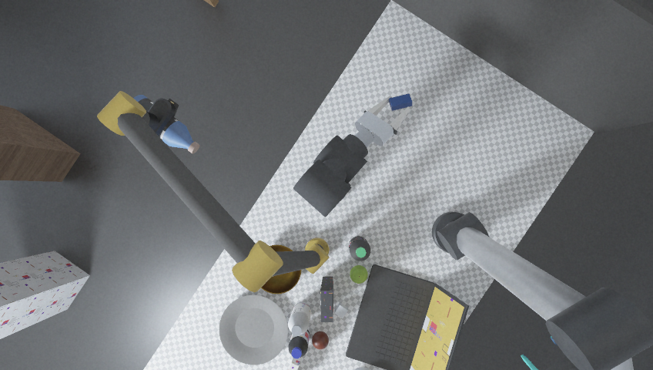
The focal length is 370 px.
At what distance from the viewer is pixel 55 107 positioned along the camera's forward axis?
2175 mm

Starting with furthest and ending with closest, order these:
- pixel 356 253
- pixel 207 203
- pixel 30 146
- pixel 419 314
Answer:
pixel 30 146
pixel 419 314
pixel 356 253
pixel 207 203

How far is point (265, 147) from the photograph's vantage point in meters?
2.13

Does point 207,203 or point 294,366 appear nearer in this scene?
point 207,203

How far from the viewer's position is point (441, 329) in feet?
3.66

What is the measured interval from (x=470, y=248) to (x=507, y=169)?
0.39 m

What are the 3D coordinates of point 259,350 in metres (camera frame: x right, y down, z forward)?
(-0.229, 0.560, 1.249)

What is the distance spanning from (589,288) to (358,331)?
5.267 ft

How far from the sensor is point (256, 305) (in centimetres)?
125.1

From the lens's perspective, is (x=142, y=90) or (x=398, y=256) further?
(x=142, y=90)

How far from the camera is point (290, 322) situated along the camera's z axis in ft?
3.67

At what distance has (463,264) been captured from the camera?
1.24 meters

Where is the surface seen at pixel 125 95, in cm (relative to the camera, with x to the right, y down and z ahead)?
(-40.2, -17.8, 73.9)

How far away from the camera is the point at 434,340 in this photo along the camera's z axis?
1.13 metres

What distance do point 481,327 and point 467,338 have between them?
100 millimetres

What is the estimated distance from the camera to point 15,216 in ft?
7.14

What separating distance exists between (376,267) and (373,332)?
0.22 metres

